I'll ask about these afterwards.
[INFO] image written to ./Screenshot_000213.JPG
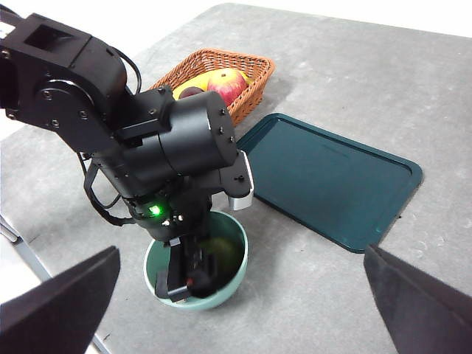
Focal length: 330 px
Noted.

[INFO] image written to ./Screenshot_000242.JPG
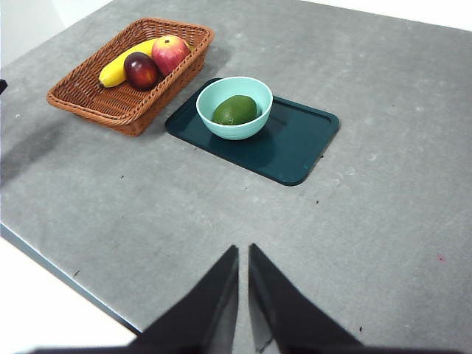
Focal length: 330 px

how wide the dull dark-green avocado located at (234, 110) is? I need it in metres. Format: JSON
{"value_m": 0.067}
